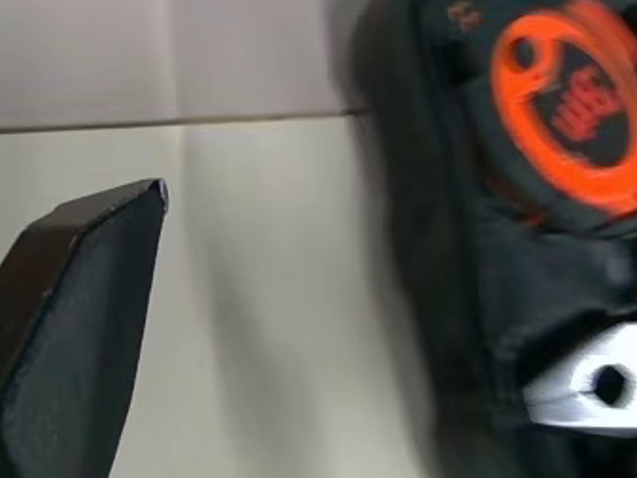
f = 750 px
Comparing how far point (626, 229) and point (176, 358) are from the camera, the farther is point (626, 229).
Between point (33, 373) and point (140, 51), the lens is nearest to point (33, 373).
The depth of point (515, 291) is 0.138 m.
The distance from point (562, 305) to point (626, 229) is 0.026 m.
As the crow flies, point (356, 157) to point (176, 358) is 0.060 m.
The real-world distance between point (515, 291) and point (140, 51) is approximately 0.086 m.
